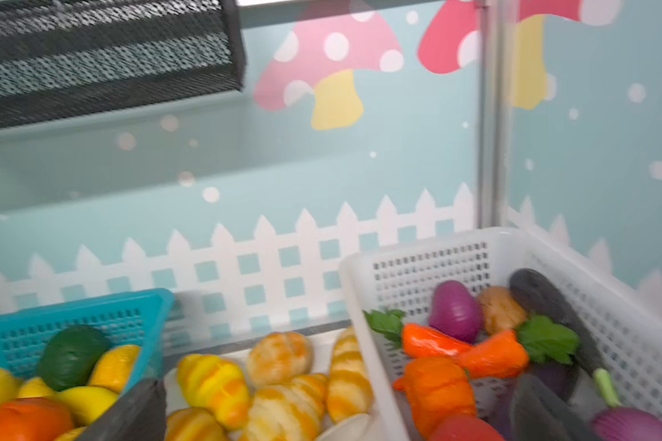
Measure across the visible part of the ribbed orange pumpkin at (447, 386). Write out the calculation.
Physical size: about 6.1 cm
Edges: (410, 404), (468, 376)
Apparent size = sqrt((468 - 410)^2 + (404 - 376)^2) = 64 px
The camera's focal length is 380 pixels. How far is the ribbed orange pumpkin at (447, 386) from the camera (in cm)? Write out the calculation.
Depth = focal length * physical size / apparent size = 380 * 6.1 / 64 = 36.2 cm
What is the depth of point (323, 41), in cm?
48.9
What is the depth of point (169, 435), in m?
0.365
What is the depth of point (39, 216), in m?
0.499
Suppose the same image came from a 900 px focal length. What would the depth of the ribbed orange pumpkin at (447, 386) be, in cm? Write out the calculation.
Depth = focal length * physical size / apparent size = 900 * 6.1 / 64 = 85.8 cm
